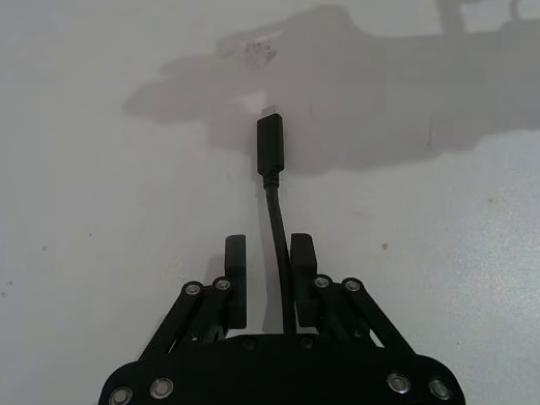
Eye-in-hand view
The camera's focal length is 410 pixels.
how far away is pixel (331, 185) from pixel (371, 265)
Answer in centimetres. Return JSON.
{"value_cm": 4.5}
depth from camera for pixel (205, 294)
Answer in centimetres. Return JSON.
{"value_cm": 15.0}
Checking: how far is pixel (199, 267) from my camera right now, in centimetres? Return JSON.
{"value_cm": 20.4}
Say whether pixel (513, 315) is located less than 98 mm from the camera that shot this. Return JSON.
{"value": false}
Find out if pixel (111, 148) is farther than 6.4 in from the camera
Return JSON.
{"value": true}
